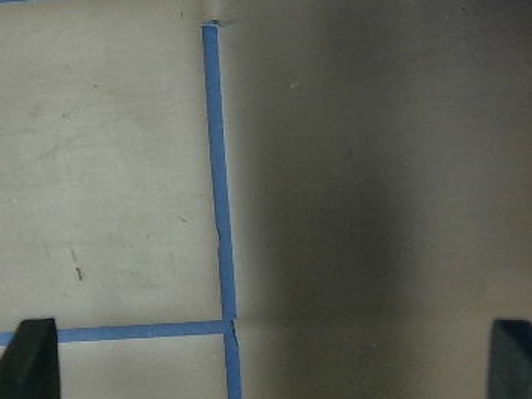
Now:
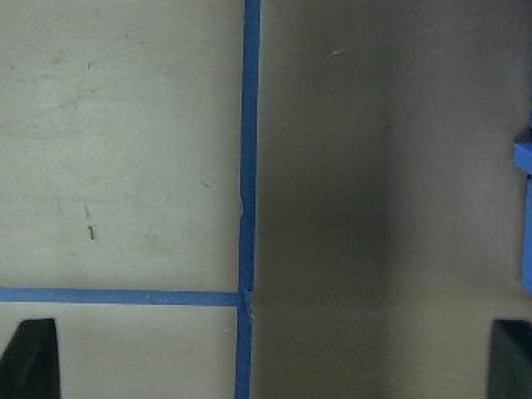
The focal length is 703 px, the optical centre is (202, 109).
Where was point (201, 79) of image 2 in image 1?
[169, 121]
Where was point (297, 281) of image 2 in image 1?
[278, 306]
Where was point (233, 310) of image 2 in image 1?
[220, 337]
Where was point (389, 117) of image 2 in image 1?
[350, 143]
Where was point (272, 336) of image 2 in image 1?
[260, 360]
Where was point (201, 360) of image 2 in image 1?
[194, 389]
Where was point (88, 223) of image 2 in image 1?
[75, 265]
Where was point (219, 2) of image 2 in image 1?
[179, 48]
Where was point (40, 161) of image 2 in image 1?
[25, 210]
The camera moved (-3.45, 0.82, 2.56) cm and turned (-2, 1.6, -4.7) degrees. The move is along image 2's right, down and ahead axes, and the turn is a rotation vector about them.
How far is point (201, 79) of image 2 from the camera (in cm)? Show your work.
Match in image 1: (169, 121)
Lens distortion: small
With the camera's turn undone = (169, 121) rotated by (2, -1.6, 4.7) degrees = (149, 93)
Disparity in x = 149 − 201 = -52 px
Pixels from centre = 149 − 202 = -53 px
Depth = (focal length × move right − pixels from centre × move ahead) ÷ disparity = (703 × (-3.45) − (-53) × 2.56) ÷ (-52) = (-2425.35 − (-135.68)) ÷ (-52) = -2289.67 ÷ (-52) = 44.0 cm
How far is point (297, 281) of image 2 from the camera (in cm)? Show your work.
Match in image 1: (278, 306)
Lens distortion: small
With the camera's turn undone = (278, 306) rotated by (2, -1.6, 4.7) degrees = (242, 284)
Disparity in x = 242 − 297 = -55 px
Pixels from centre = 242 − 202 = 40 px
Depth = (focal length × move right − pixels from centre × move ahead) ÷ disparity = (703 × (-3.45) − 40 × 2.56) ÷ (-55) = (-2425.35 − 102.4) ÷ (-55) = -2527.75 ÷ (-55) = 46.0 cm
